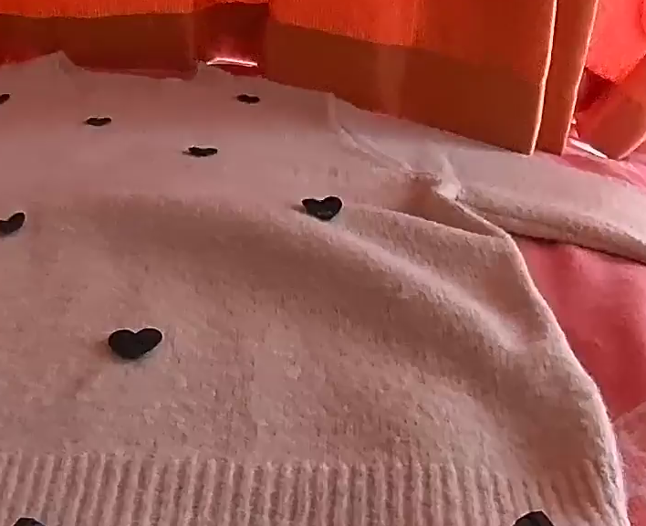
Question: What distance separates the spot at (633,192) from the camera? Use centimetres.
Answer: 45.5 centimetres from the camera.

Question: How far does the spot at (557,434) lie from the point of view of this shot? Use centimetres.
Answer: It's 18.1 centimetres away.

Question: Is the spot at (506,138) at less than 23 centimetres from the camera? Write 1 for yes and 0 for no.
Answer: 0

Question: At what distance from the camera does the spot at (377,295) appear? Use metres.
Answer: Depth: 0.244 metres.

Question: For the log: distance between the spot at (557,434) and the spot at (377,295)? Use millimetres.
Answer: approx 98 millimetres

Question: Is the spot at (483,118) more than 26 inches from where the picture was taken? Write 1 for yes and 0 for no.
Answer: 0

